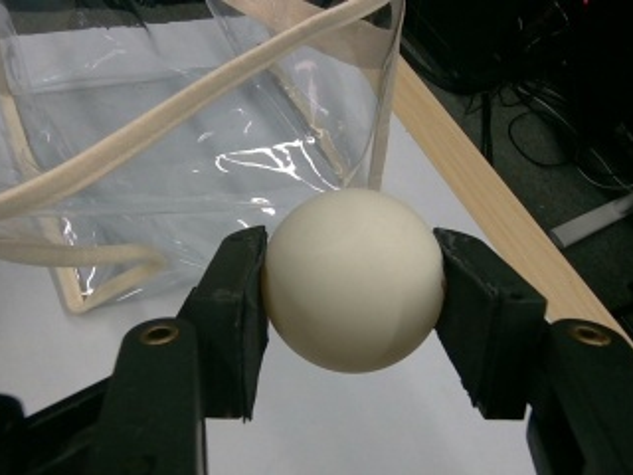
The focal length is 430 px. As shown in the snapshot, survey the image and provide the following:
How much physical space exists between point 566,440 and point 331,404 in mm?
246

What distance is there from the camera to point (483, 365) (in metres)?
0.075

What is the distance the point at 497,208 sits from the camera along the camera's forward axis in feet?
1.513

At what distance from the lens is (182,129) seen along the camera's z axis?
37.8 cm

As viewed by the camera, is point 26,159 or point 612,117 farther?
point 612,117

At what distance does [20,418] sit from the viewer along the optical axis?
0.189 ft

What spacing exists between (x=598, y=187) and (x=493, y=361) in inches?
69.13

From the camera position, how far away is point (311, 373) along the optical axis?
30.2cm

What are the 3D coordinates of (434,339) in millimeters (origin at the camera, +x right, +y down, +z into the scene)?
(93, 81, 341)

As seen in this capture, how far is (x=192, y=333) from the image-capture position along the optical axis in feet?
0.225

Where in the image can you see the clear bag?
[141,149]

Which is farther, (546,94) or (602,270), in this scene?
(546,94)

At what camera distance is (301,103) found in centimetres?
42.8

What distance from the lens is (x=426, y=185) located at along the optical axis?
425 millimetres

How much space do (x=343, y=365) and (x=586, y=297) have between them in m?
0.441

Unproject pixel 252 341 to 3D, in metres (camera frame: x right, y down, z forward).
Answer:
(-0.012, 0.019, 0.079)

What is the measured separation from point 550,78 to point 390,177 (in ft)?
5.586

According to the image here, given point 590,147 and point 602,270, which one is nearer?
point 602,270
